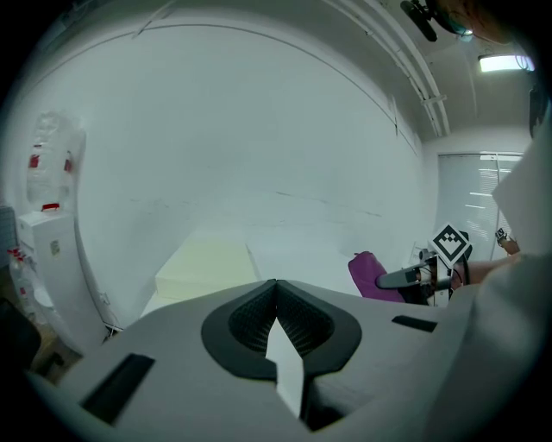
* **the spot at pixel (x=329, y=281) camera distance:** 18.4 inches.
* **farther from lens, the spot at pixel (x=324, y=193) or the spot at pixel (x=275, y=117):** The spot at pixel (x=324, y=193).
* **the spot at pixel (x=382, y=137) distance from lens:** 38.0 inches.
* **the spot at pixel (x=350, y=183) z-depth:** 32.7 inches.
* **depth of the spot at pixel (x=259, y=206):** 24.5 inches.
